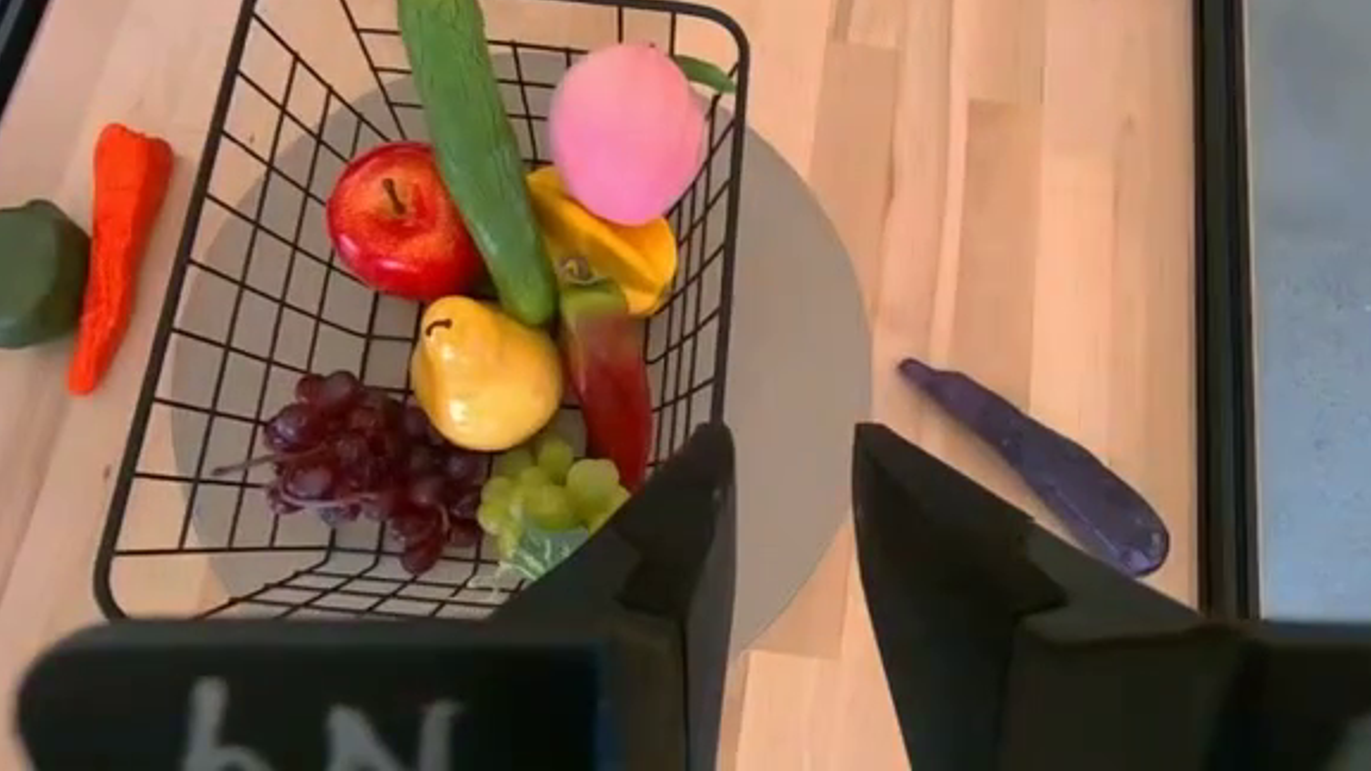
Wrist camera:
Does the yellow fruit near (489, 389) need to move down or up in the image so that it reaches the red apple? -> up
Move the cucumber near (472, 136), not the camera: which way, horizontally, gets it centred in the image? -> right
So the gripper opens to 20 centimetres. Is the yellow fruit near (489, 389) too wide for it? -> no
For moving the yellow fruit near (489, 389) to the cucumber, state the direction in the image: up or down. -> up
